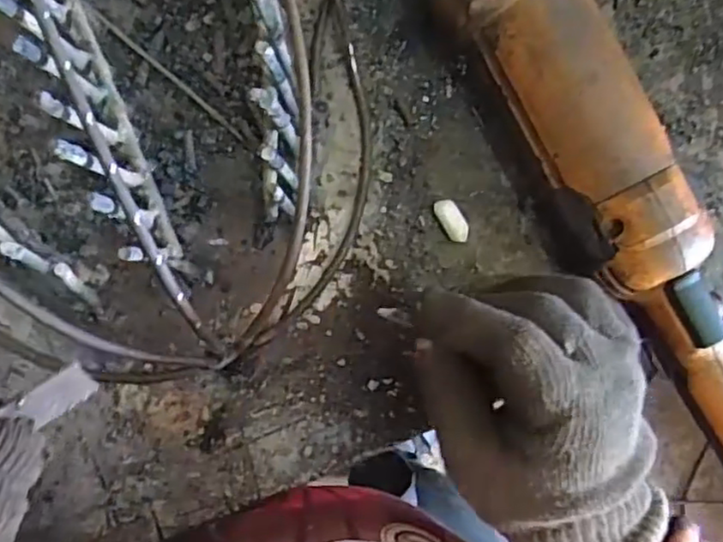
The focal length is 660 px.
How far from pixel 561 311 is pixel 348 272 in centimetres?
12.3

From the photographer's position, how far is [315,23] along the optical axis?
0.363 metres

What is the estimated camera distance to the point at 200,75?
0.356 m

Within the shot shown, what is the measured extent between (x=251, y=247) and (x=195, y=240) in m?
0.029

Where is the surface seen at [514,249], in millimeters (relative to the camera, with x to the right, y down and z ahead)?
(83, -11, 357)

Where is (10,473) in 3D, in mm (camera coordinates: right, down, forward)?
(-122, 71, 240)

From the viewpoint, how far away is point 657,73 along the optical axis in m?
0.367

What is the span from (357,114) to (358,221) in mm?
60

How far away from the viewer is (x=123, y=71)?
1.163 feet

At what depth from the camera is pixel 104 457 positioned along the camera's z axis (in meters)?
0.333

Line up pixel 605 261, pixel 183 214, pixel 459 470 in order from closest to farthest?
pixel 459 470
pixel 605 261
pixel 183 214

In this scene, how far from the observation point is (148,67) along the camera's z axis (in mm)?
354

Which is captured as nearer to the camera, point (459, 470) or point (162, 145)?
point (459, 470)

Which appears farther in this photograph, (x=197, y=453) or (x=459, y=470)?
(x=197, y=453)

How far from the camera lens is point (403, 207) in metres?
0.358

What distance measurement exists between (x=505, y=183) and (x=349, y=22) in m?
0.123

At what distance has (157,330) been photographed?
34.2 cm

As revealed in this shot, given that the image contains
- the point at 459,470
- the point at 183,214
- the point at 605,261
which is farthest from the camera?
the point at 183,214

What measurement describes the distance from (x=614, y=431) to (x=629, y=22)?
0.240 metres

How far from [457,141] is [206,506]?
0.229 m

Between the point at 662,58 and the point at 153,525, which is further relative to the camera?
the point at 662,58

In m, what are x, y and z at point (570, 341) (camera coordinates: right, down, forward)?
(0.085, 0.029, 0.265)

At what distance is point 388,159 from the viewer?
1.177ft
